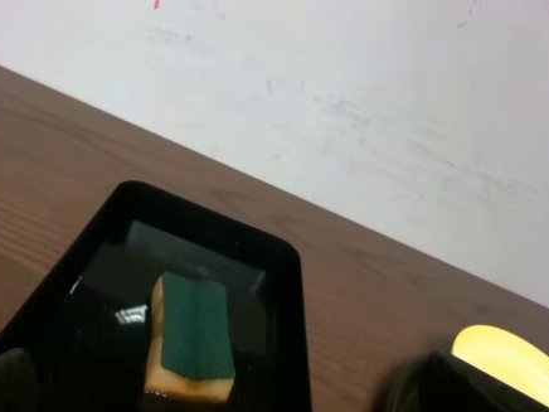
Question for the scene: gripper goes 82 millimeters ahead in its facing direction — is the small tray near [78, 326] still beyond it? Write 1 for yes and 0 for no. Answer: 1
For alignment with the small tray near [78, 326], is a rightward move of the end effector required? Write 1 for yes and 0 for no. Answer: 0
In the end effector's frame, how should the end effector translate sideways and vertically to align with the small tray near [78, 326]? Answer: 105 millimeters left; 117 millimeters down
